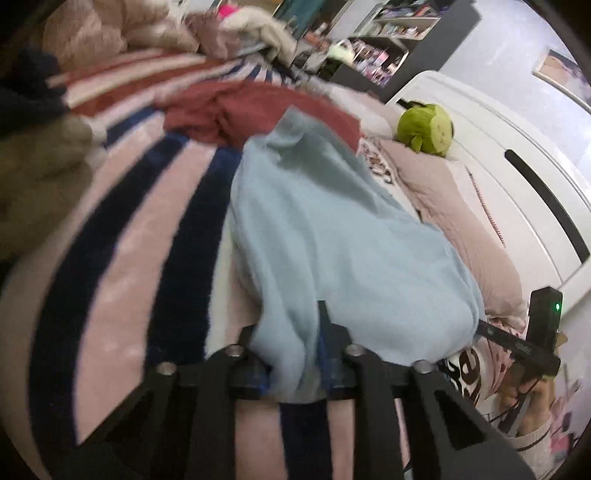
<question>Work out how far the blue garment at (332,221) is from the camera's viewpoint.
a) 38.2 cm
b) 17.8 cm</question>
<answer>b</answer>
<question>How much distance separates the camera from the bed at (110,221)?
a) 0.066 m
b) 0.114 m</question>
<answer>b</answer>
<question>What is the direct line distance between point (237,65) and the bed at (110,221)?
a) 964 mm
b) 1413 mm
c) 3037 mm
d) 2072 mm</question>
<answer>a</answer>
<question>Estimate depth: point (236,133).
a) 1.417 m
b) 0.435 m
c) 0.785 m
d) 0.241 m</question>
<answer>d</answer>
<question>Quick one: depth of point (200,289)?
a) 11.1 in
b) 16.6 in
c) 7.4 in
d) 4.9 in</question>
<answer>d</answer>
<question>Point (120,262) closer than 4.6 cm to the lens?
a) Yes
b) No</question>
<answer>b</answer>
